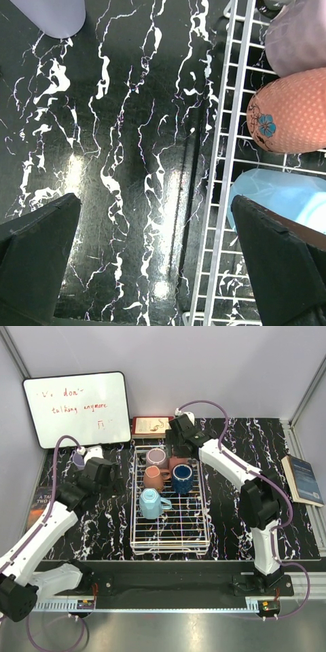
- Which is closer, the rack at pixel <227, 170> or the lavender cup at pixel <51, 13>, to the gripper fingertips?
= rack
